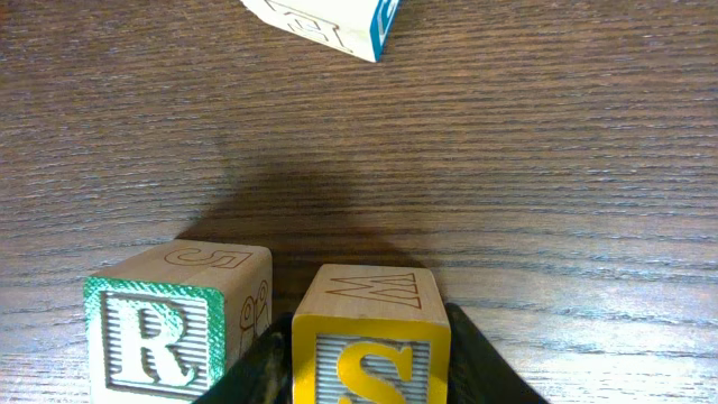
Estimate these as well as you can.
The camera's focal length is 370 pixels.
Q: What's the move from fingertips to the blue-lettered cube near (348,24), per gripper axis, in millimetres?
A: 1 mm to the left, 72 mm up, 0 mm forward
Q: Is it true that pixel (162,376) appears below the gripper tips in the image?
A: yes
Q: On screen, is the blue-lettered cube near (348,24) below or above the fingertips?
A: above
